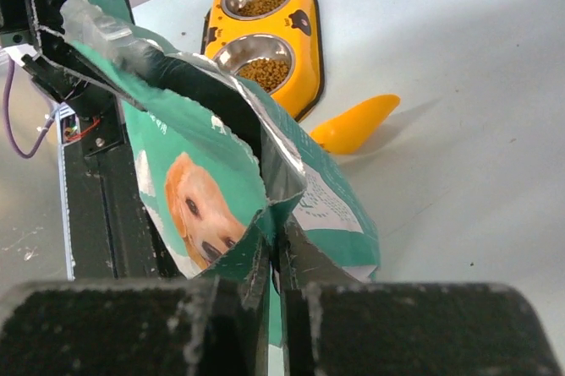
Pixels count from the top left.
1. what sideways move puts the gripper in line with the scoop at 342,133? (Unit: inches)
3.3 in to the right
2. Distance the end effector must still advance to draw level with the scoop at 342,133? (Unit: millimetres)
260 mm
